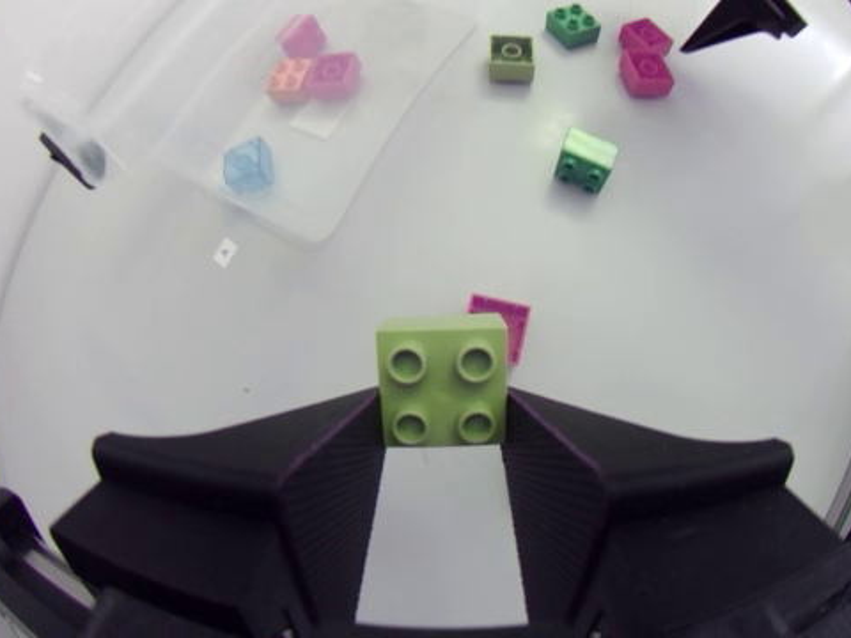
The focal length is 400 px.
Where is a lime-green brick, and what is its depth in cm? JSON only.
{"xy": [442, 353], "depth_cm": 9.5}
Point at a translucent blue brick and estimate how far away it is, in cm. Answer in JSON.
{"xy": [249, 171], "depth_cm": 24.2}
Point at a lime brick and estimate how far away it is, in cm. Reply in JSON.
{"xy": [513, 46], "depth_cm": 24.3}
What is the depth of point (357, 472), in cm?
7.5
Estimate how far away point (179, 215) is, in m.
0.269
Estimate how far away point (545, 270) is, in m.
0.228
